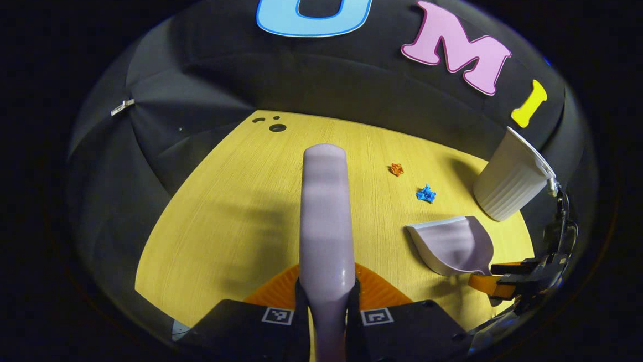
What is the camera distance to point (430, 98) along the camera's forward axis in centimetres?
40.7

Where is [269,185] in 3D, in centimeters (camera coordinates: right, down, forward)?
(-10.7, 0.9, 34.9)

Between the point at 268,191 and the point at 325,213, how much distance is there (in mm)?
243

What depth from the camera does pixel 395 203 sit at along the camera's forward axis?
0.343 metres

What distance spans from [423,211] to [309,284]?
1.089 ft

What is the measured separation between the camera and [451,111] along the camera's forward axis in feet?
1.382

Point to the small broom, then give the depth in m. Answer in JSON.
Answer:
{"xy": [326, 221], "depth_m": 0.116}

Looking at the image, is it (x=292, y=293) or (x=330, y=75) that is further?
(x=330, y=75)

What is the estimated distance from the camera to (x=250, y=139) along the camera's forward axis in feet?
1.538

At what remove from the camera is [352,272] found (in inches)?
3.97

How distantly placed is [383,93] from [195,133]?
72.0 centimetres

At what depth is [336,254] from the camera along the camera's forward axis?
103 mm

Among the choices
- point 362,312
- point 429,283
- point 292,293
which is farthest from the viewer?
point 429,283

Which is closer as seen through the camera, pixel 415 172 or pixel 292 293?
pixel 292 293

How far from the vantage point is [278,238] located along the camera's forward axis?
26.6cm

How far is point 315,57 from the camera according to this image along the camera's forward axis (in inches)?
14.61

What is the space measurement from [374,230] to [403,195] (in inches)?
5.06

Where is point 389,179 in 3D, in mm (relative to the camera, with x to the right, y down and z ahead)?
(162, -4, 397)
